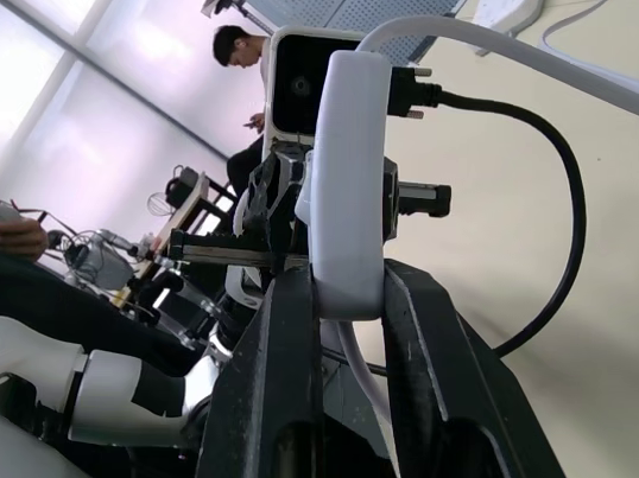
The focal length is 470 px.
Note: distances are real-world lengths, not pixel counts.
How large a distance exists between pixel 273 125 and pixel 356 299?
153 mm

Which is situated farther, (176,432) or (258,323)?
(176,432)

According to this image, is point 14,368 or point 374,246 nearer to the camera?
point 374,246

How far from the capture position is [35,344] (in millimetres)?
350

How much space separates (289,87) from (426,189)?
81mm

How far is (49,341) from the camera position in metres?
0.36

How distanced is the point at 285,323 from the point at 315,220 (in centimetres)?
2.6

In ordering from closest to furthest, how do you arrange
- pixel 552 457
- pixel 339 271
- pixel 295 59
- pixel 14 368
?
1. pixel 552 457
2. pixel 339 271
3. pixel 295 59
4. pixel 14 368

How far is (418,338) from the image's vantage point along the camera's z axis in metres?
0.07

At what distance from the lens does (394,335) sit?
0.08 metres

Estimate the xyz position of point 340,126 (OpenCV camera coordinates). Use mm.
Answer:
(4, -23, 97)

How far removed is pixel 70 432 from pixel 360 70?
348 millimetres

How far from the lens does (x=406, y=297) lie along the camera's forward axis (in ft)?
0.26

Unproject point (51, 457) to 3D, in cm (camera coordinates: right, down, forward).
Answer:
(-18.0, 14.7, 30.5)

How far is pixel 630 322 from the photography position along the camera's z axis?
25.3cm

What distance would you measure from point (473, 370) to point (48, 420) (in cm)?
36.1

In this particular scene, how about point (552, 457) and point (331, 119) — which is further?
point (331, 119)

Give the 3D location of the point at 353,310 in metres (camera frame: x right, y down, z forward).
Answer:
(0.006, 0.013, 0.088)

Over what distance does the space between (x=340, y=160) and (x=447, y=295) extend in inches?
1.35

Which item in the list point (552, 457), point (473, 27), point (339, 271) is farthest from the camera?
point (473, 27)

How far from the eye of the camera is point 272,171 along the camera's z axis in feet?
0.65

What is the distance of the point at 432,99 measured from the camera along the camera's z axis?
19.7cm

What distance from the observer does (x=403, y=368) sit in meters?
0.07
